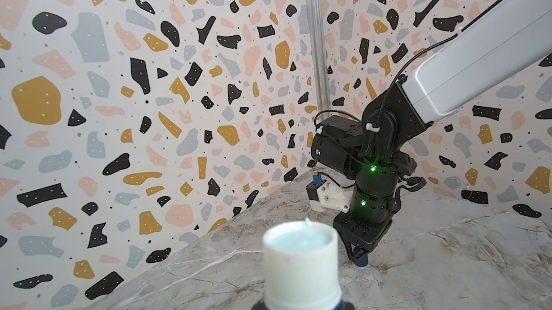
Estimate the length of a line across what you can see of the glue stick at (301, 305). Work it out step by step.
Actual span: about 2.2 cm
Edge pixels: (265, 306), (341, 305)
Apparent span = sqrt((341 - 265)^2 + (306 - 305)^2) = 76 px
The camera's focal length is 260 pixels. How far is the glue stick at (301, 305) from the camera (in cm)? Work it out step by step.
Depth = focal length * actual span / apparent span = 260 * 2.2 / 76 = 7.5 cm
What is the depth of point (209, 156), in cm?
60.8
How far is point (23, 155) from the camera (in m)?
0.39
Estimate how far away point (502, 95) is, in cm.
53.3
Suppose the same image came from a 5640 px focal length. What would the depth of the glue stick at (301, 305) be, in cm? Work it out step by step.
Depth = focal length * actual span / apparent span = 5640 * 2.2 / 76 = 163.3 cm
